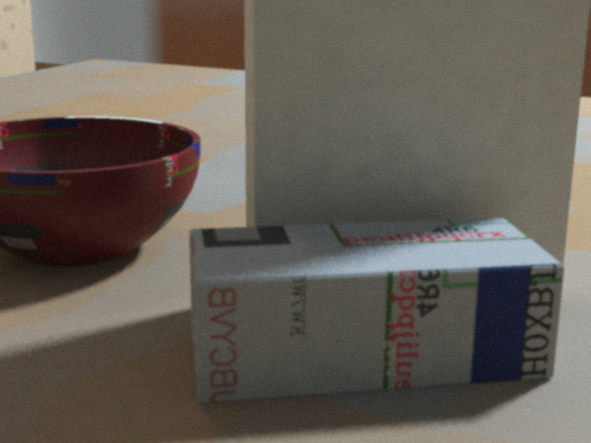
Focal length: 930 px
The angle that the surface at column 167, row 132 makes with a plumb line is 2 degrees.
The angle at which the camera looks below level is 17 degrees.
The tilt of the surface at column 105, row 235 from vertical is 38 degrees.
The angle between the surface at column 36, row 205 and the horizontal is 79 degrees.
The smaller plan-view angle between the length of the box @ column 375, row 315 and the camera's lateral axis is 9 degrees.
